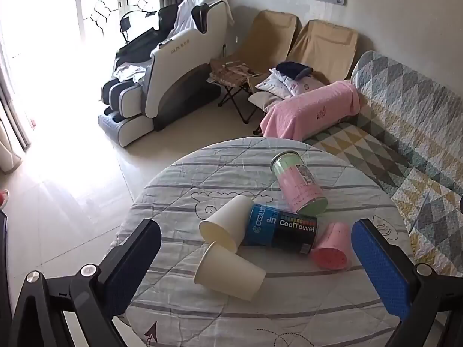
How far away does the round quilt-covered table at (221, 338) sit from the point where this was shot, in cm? 24.4 centimeters or so.
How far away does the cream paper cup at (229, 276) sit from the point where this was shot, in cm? 27.5 centimeters or so.
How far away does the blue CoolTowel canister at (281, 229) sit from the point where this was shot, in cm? 33.7 centimeters or so.
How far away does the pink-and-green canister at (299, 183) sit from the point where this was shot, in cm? 40.4 centimeters or so.
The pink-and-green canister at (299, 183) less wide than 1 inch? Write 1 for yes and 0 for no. 0
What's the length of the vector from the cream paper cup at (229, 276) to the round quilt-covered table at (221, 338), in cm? About 10.0 centimeters, straight-line.
